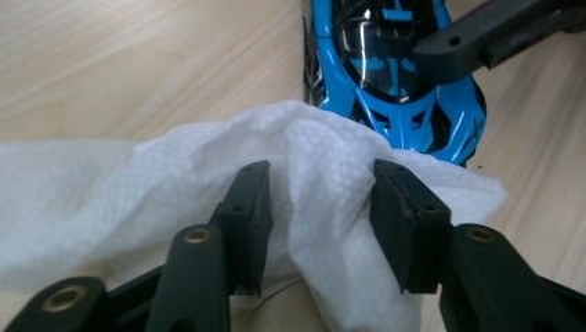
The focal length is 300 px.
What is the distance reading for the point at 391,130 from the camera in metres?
0.109

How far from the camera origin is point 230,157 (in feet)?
0.299

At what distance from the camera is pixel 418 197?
0.069 meters

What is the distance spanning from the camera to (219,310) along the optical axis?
0.047 meters

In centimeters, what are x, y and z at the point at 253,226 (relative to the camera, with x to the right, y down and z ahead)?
(-0.9, 1.3, 6.7)

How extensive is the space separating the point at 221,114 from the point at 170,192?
0.055 m

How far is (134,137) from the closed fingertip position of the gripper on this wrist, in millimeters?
77

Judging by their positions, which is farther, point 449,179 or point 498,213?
point 498,213

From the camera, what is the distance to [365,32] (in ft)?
0.381

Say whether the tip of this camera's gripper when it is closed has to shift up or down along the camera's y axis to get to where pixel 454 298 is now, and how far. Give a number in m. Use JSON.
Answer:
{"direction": "down", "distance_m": 0.019}

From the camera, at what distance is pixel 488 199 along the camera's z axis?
0.097 metres

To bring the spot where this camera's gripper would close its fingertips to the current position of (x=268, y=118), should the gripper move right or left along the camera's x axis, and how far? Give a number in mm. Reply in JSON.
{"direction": "left", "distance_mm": 17}

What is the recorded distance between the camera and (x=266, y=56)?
5.68 inches

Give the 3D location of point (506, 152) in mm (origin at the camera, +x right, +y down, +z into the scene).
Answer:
(97, -6, 135)

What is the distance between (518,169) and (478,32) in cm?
7.2

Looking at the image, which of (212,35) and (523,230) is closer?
(523,230)

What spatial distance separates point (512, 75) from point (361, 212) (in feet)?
0.431

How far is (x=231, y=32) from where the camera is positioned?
5.82 inches

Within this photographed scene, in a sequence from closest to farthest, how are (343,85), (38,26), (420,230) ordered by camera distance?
(420,230) → (343,85) → (38,26)

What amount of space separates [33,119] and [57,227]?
0.062 m

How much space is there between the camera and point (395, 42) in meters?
0.115

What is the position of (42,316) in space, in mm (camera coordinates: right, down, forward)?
(-41, 24, 48)

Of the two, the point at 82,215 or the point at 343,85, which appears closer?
the point at 82,215

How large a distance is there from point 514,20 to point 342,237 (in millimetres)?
84

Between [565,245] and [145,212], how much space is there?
0.515 ft

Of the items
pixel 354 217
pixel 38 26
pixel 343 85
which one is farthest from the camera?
pixel 38 26

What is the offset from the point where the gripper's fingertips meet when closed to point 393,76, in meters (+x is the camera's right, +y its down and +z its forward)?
(0.029, -0.042, 0.001)
